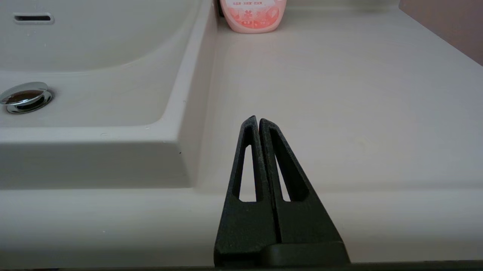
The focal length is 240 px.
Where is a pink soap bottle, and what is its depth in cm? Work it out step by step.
Pixel: (252, 14)
Endpoints: (224, 16), (282, 16)
Apparent span = 282 - 224 = 58 px
Physical span ≈ 9.3 cm
Depth = focal length · physical span / apparent span = 240 · 9.3 / 58 = 38.5 cm
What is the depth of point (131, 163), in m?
0.18
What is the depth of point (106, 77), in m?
0.41
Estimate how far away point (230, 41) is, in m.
0.38
